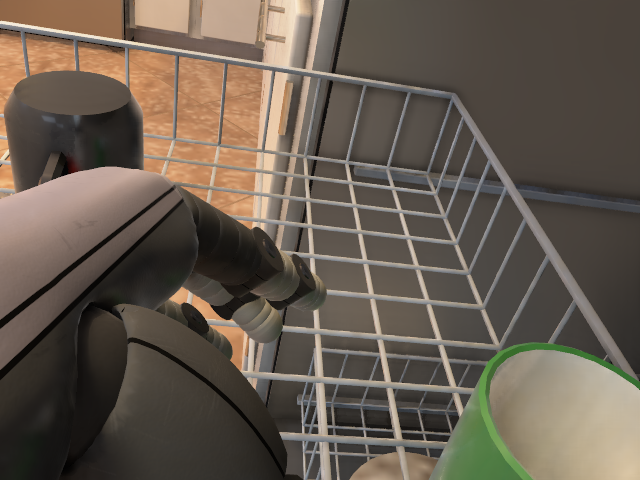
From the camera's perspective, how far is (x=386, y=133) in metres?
0.54

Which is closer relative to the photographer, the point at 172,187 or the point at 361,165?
the point at 172,187

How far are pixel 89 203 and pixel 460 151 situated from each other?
504mm

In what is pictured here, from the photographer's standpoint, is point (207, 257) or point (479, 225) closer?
point (207, 257)

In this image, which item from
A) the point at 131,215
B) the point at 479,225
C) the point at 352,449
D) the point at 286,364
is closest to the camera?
the point at 131,215

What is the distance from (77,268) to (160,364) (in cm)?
1.7

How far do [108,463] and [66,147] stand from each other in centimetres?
29.2

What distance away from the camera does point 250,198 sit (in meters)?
1.48

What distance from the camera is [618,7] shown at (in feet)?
1.58

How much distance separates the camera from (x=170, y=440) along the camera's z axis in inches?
2.88

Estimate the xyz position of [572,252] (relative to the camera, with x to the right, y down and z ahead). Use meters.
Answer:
(0.288, 0.014, 0.643)

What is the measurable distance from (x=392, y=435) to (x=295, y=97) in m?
0.50

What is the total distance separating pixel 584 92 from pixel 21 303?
56.1 cm

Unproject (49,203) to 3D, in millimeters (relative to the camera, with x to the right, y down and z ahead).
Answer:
(-41, -6, 86)

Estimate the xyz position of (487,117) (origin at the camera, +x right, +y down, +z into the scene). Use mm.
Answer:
(159, -117, 536)

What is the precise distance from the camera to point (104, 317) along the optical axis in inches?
3.07

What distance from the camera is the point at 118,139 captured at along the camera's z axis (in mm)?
339

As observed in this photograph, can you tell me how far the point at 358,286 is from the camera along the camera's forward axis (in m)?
0.66

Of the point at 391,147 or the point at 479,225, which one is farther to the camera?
the point at 479,225

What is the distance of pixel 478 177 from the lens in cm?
57.6

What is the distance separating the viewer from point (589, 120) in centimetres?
54.4

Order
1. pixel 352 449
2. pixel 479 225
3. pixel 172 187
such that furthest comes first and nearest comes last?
pixel 352 449
pixel 479 225
pixel 172 187

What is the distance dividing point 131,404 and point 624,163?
0.61 metres
